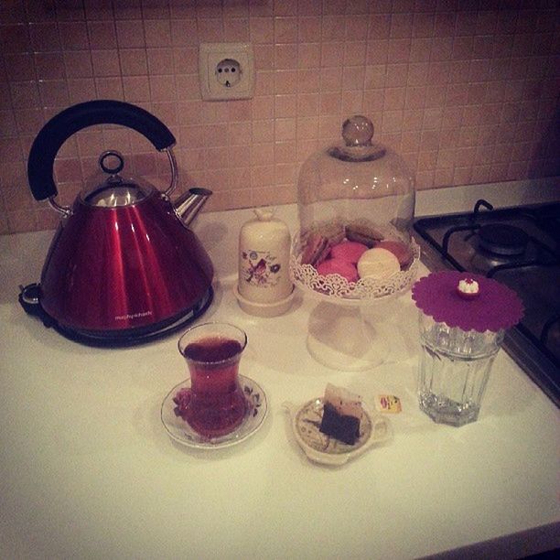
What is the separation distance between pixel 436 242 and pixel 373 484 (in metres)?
0.53

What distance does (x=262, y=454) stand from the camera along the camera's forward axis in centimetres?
68

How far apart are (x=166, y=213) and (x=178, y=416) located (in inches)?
11.0

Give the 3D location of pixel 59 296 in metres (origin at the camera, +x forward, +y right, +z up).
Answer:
(0.81, -0.29, -0.02)

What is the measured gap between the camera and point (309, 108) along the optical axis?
104 cm

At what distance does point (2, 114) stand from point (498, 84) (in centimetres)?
85

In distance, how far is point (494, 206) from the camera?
3.92ft

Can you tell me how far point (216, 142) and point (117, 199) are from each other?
0.92ft

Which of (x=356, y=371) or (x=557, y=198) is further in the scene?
(x=557, y=198)

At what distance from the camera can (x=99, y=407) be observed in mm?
741

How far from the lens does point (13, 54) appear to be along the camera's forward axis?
88 cm

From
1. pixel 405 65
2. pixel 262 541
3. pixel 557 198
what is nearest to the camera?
pixel 262 541

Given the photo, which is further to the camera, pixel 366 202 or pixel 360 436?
pixel 366 202

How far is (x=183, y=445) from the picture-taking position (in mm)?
689

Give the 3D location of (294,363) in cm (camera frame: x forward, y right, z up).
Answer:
(81, 2, -11)

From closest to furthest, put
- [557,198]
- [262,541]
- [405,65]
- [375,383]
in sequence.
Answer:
[262,541], [375,383], [405,65], [557,198]

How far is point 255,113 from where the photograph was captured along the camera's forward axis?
1.02 m

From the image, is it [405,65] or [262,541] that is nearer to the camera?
[262,541]

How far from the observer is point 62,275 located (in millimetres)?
804

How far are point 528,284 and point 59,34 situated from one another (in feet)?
2.63

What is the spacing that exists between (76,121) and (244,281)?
0.32m

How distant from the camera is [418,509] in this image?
0.61 metres

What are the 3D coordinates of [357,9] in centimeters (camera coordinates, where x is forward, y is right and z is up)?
(97, 12, 43)
